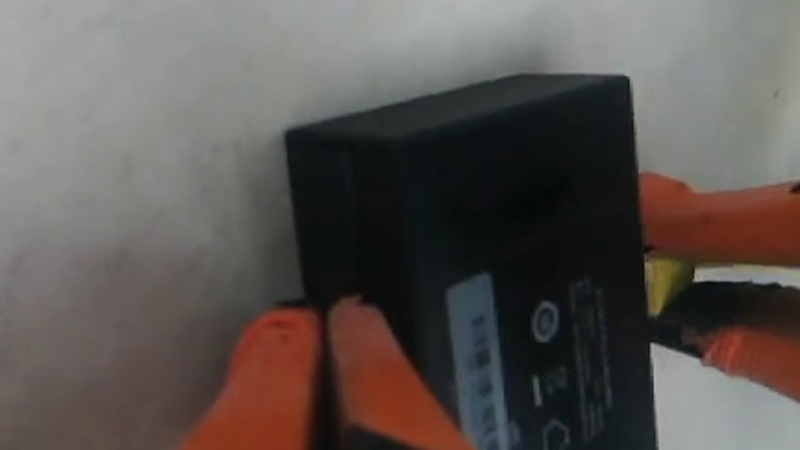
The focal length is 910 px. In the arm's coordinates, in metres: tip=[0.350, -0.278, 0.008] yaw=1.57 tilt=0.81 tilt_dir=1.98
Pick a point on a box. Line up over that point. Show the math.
Box: pixel (487, 221)
Where the gripper would land: (275, 348)
Offset right in the image ~ 0.017 m
Offset up in the image ~ 0.019 m
Image right, in the arm's axes = (cos(yaw), sin(yaw)) = (cos(1.57), sin(1.57)) = (0.001, 1.000)
Image up, in the arm's axes = (-sin(yaw), cos(yaw)) = (-1.000, 0.001)
Move = offset right * image right + offset up * image up = 0.017 * (0.001, 1.000) + 0.019 * (-1.000, 0.001) = (-0.019, 0.017) m
Target = tip + move = (0.350, -0.278) + (-0.019, 0.017) = (0.331, -0.261) m
Length of the move = sqrt((-0.019)**2 + 0.017**2) = 0.025 m
Lined up before the move (within 0.02 m)? 0.025 >= 0.02, so no
